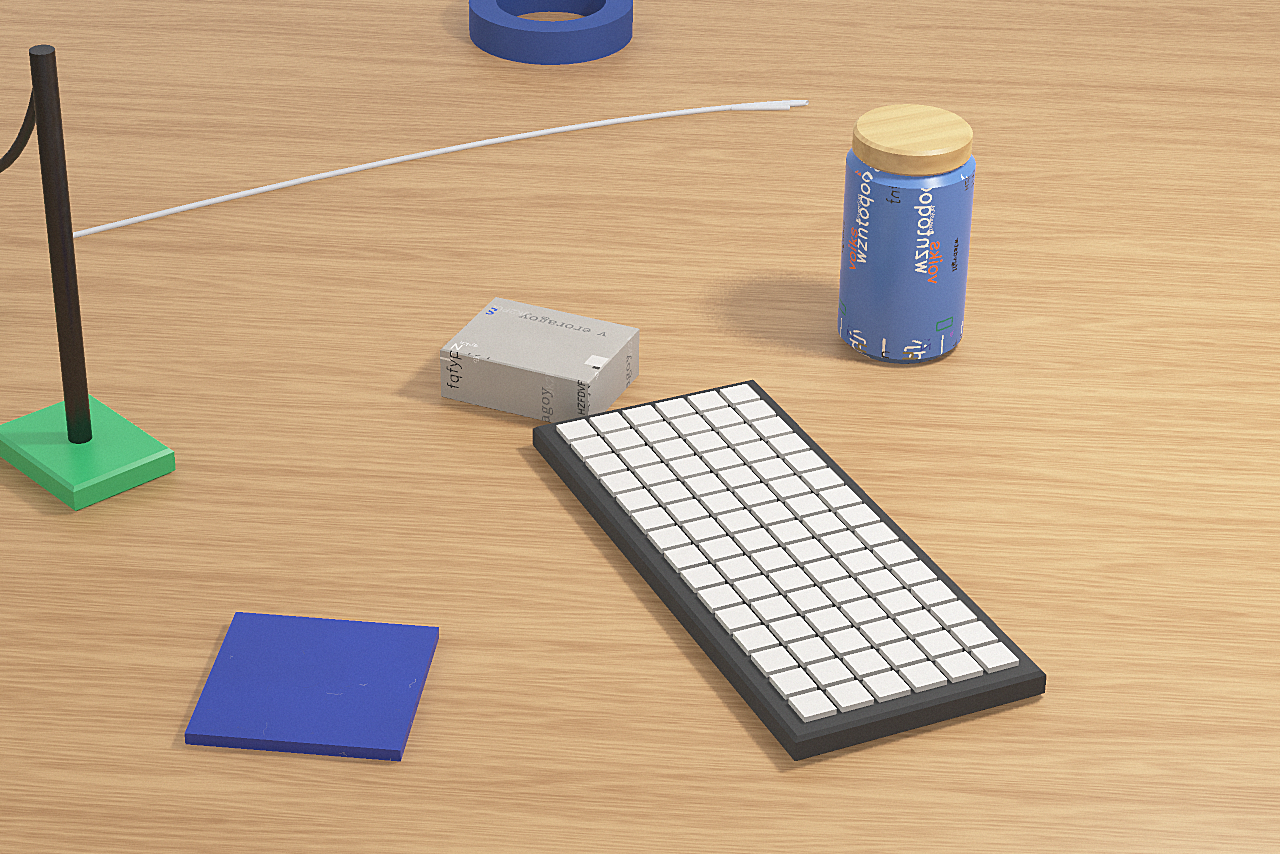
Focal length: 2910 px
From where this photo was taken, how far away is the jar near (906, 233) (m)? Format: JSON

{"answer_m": 1.57}

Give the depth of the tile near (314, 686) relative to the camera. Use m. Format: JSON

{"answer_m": 1.33}

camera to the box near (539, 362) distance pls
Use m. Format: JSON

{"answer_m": 1.55}

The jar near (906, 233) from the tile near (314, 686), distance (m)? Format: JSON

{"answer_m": 0.44}

